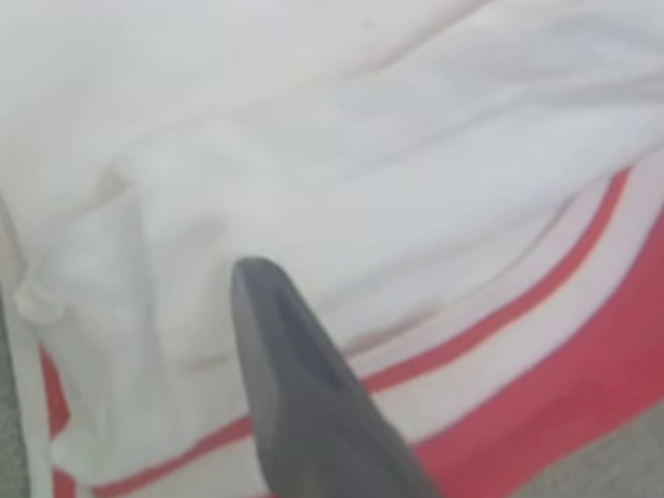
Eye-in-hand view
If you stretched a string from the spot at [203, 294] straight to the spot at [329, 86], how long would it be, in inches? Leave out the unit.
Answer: 1.5
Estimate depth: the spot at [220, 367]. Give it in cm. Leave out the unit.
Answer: 11.6
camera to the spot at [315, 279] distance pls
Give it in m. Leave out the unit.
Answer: 0.121
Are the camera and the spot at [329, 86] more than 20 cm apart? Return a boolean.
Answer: False
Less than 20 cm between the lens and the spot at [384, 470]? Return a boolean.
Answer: True
